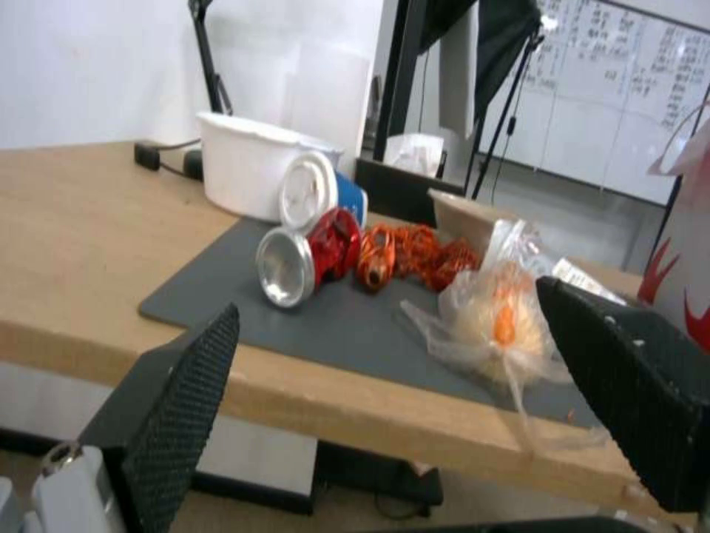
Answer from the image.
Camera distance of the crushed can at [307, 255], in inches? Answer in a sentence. The crushed can at [307, 255] appears at a camera distance of 10.8 in.
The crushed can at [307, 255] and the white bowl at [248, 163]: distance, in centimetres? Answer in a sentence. A string stretched from the crushed can at [307, 255] to the white bowl at [248, 163] would measure 22.8 cm.
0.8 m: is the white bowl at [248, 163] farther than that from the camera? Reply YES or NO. NO
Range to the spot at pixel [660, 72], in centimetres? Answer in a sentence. In camera coordinates, the spot at pixel [660, 72] has a depth of 229.7 cm.
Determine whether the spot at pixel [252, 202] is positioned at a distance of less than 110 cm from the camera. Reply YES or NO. YES
